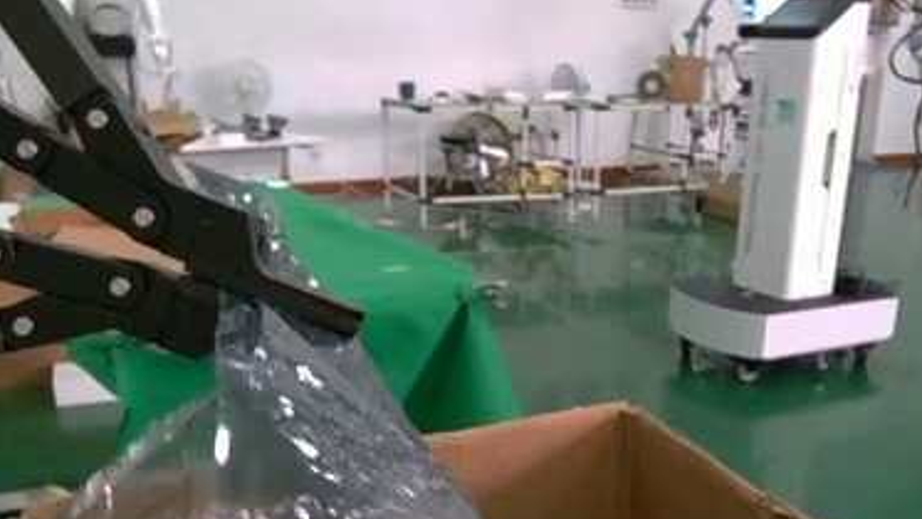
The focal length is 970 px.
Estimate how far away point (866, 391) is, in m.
3.15
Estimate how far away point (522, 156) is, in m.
6.02
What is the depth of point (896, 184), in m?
6.99
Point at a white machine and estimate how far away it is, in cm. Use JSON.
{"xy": [784, 305], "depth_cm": 308.5}
